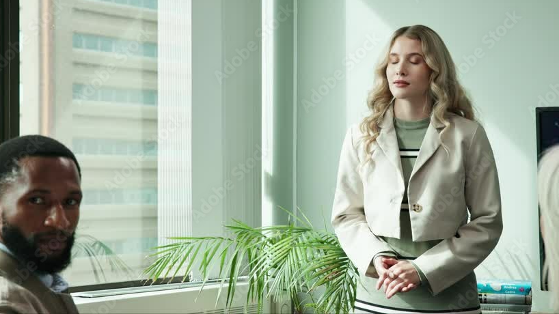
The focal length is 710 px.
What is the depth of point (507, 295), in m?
3.400
